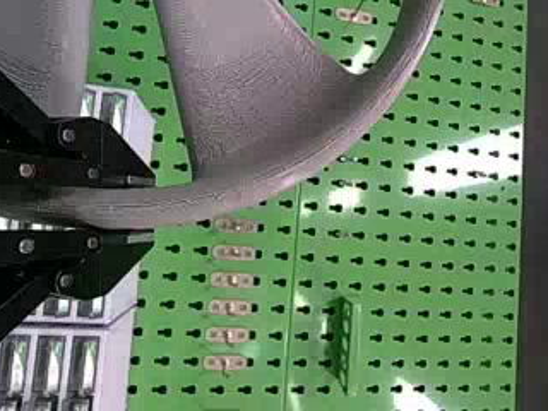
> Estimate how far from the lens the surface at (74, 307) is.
It's 51.3 centimetres away.
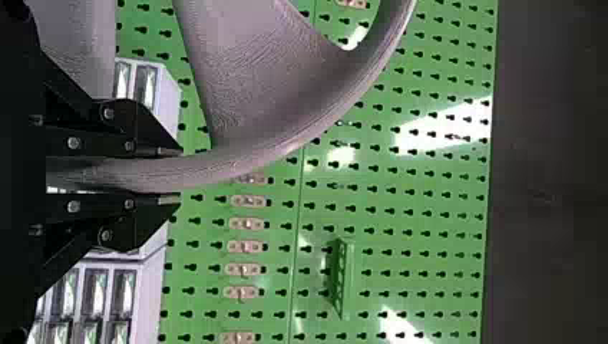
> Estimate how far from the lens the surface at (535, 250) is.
It's 88.6 centimetres away.
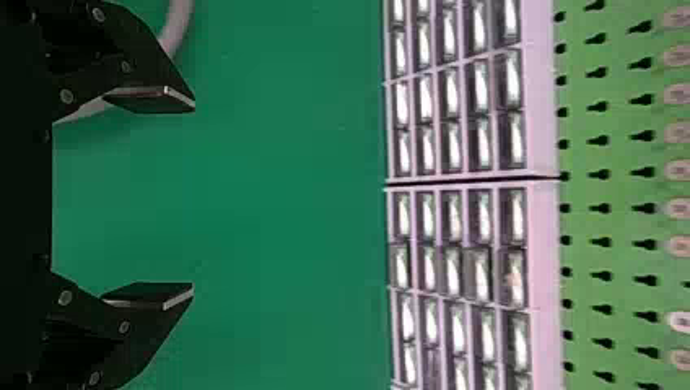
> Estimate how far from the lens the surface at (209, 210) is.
It's 35.7 centimetres away.
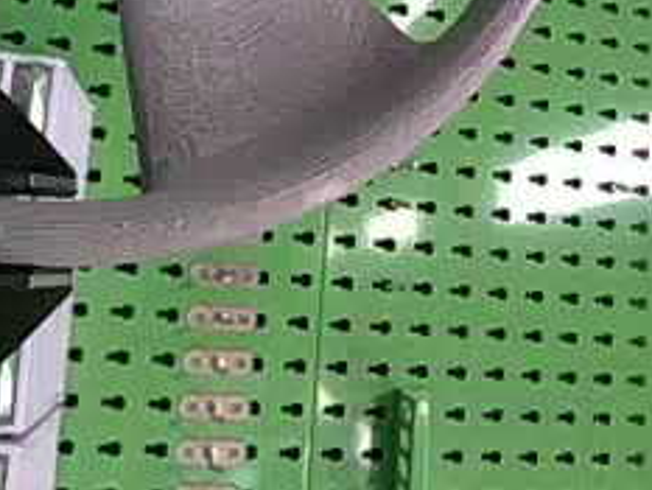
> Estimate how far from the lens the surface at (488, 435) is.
It's 73.6 centimetres away.
